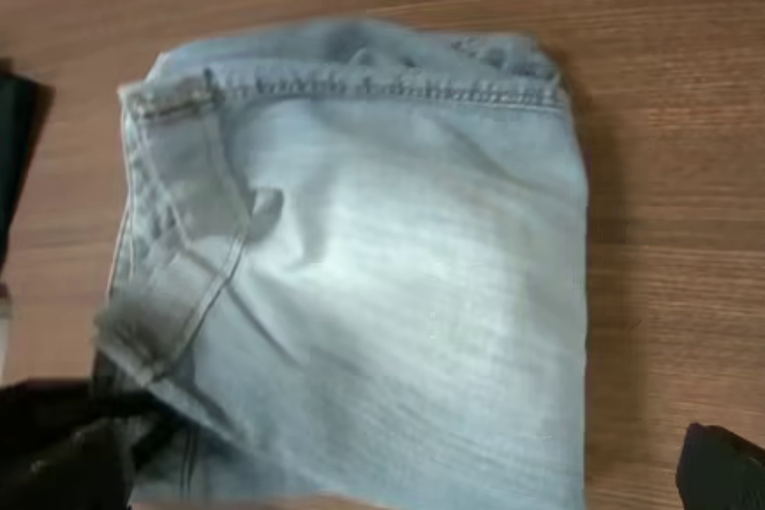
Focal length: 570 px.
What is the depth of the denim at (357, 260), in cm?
29.6
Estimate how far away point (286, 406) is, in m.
0.290
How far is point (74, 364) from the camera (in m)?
0.379
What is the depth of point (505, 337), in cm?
25.6
